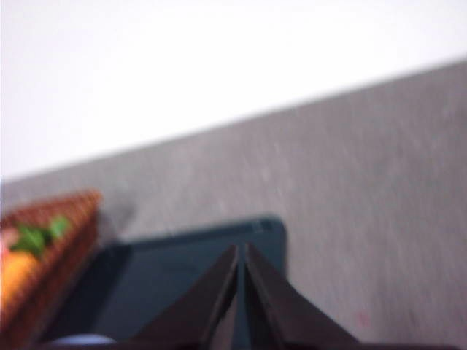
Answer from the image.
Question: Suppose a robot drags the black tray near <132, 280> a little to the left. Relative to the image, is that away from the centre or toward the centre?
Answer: away from the centre

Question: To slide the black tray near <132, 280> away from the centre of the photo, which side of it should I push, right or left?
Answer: right

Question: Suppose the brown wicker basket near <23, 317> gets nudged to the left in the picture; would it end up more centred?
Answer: no

